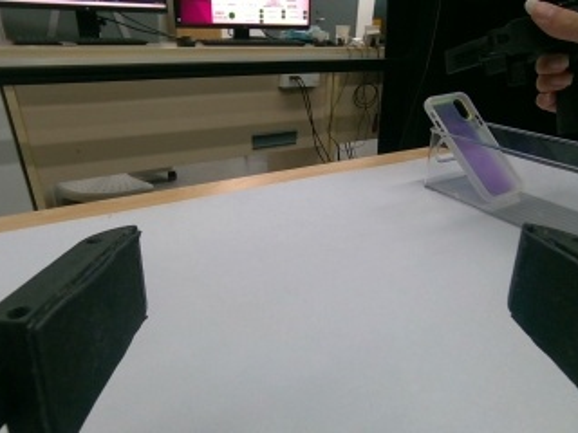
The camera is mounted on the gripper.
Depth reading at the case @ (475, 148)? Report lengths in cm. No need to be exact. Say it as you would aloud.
Forty-five centimetres.
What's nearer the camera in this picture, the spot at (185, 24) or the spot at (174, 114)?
The spot at (174, 114).
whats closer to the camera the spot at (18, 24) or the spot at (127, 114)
The spot at (127, 114).
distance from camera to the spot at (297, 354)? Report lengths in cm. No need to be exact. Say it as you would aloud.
Twenty-three centimetres.
